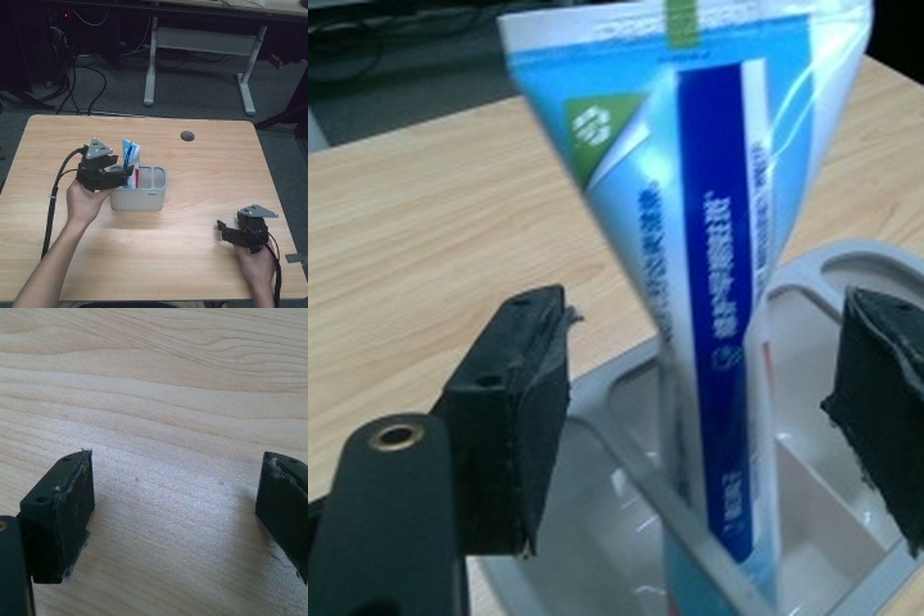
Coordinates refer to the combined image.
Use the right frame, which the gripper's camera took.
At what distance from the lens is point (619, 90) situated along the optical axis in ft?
0.312

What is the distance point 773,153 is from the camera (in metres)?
0.100

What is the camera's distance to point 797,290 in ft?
0.563

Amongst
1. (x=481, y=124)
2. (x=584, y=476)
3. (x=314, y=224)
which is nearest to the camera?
(x=584, y=476)

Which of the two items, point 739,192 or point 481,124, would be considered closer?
point 739,192

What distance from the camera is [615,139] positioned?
3.84 inches

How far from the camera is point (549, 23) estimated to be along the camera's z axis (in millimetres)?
93

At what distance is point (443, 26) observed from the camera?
1854 millimetres

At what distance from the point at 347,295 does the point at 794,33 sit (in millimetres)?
268

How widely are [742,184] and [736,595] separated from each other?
0.078 metres

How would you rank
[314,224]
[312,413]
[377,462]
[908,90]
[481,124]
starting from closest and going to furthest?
1. [377,462]
2. [312,413]
3. [314,224]
4. [481,124]
5. [908,90]

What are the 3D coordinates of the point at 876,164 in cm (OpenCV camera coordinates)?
(18.5, -10.2, 40.8)

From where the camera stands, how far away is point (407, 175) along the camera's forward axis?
36.9 cm

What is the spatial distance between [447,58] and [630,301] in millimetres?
1659

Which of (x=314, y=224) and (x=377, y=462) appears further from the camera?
(x=314, y=224)

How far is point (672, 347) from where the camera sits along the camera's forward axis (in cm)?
11.1

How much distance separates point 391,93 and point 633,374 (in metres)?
1.659

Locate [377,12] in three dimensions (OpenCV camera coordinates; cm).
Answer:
(-71.1, -88.6, 178.7)

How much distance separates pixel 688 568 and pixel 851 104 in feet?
1.434

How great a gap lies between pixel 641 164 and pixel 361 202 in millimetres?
297

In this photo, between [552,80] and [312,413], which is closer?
[552,80]

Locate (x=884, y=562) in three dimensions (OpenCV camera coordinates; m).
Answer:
(0.055, 0.052, 0.118)

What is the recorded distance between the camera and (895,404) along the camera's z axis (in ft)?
0.264
